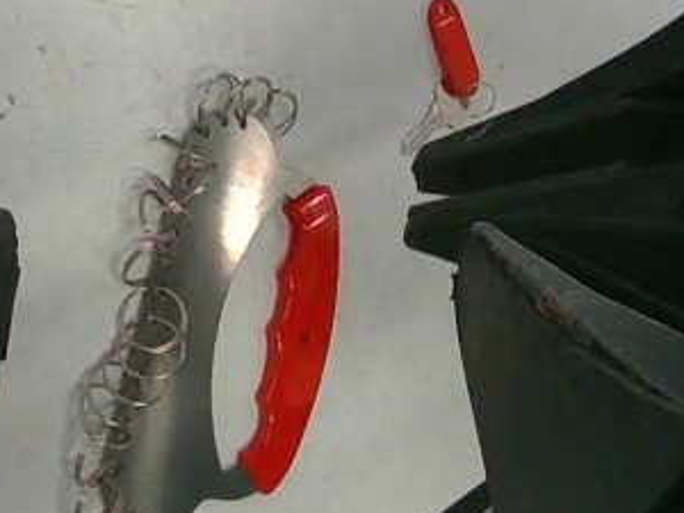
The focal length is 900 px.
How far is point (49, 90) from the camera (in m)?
0.289
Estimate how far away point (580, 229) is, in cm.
20.4
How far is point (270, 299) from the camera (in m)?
0.344
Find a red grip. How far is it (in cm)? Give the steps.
Location: (299, 334)
Endpoints: (267, 491), (323, 188)
Apparent span = √((323 - 267)² + (491 - 188)²) = 308 px
Real span ≈ 11.6 cm
Distance = focal length · real span / apparent span = 900 · 11.6 / 308 = 33.9 cm
